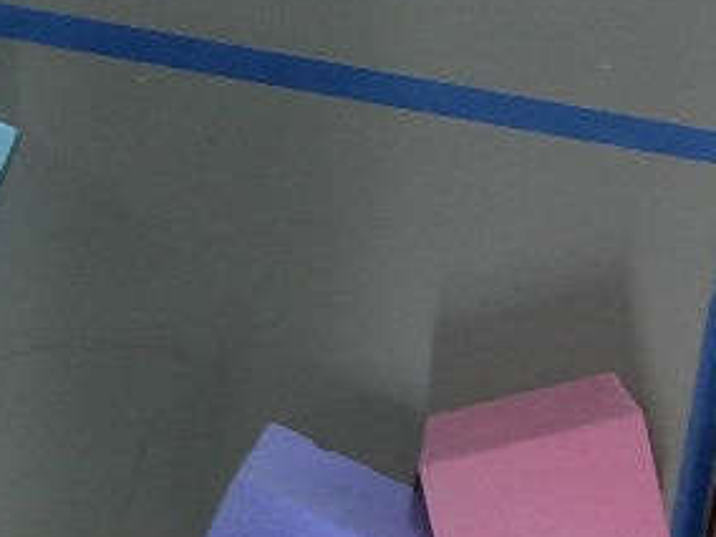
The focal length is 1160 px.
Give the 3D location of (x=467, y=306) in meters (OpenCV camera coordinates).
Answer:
(0.034, 0.012, 0.358)

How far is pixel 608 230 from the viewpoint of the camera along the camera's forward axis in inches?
13.85

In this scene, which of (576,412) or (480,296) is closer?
(576,412)

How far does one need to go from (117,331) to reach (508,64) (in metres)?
0.143

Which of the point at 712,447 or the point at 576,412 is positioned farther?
the point at 712,447

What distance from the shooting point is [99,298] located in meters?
0.368

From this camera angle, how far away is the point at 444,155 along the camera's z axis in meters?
0.354

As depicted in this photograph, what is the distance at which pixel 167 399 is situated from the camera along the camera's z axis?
369 millimetres

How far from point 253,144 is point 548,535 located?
14.5 cm

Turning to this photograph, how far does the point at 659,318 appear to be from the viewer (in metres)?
0.353

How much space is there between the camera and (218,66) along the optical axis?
35.7 centimetres

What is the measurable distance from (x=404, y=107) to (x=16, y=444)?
15.4cm

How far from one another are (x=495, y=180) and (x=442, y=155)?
0.059 feet

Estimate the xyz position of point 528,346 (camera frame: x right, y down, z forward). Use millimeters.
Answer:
(52, 24, 358)

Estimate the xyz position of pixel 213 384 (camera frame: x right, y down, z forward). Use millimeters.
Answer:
(-43, 35, 368)

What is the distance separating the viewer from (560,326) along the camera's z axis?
356mm

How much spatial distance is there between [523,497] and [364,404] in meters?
0.076

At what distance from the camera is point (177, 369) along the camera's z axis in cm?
36.8

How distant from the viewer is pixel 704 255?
0.350 metres

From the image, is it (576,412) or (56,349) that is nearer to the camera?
(576,412)

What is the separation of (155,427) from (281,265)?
0.062 metres
